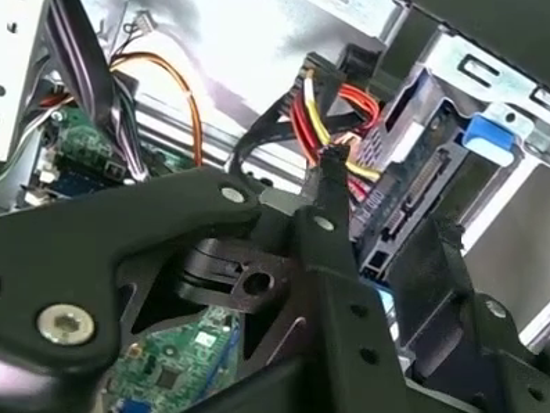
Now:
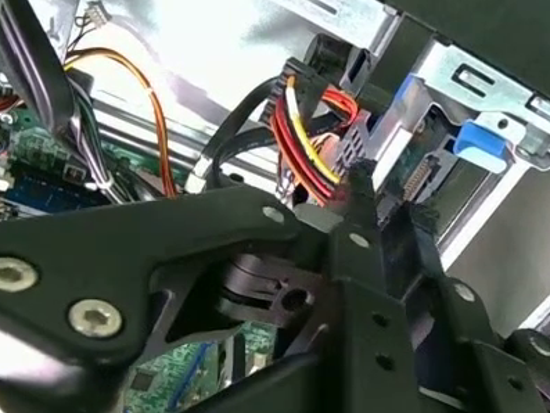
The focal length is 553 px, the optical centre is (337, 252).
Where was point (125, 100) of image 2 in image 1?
[166, 103]
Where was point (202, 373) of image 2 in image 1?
[224, 372]
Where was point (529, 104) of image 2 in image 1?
[534, 96]
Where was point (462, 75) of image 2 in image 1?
[467, 65]
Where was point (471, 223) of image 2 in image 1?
[481, 218]
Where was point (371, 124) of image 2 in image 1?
[391, 123]
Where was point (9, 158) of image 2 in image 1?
[56, 153]
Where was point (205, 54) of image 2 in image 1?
[242, 62]
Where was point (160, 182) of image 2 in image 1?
hidden
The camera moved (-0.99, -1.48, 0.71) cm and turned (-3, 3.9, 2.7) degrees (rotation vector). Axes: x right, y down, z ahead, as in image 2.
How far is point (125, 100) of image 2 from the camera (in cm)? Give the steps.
Same point in image 1: (166, 103)
Lens distortion: small
Corrected for the turn = (166, 103) rotated by (3, -3.9, -2.7) degrees = (113, 77)
Disparity in y = 77 − 100 = -23 px
Pixels from centre = 77 − 252 = -175 px
Depth = (focal length × move down − pixels from centre × move ahead) ÷ disparity = (553 × (-1.48) − (-175) × 0.71) ÷ (-23) = (-818.44 − (-124.25)) ÷ (-23) = -694.19 ÷ (-23) = 30.2 cm
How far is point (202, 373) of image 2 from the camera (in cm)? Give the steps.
Same point in image 1: (224, 372)
Lens distortion: small
Corrected for the turn = (224, 372) rotated by (3, -3.9, -2.7) degrees = (191, 350)
Disparity in y = 350 − 373 = -23 px
Pixels from centre = 350 − 252 = 98 px
Depth = (focal length × move down − pixels from centre × move ahead) ÷ disparity = (553 × (-1.48) − 98 × 0.71) ÷ (-23) = (-818.44 − 69.58) ÷ (-23) = -888.02 ÷ (-23) = 38.6 cm
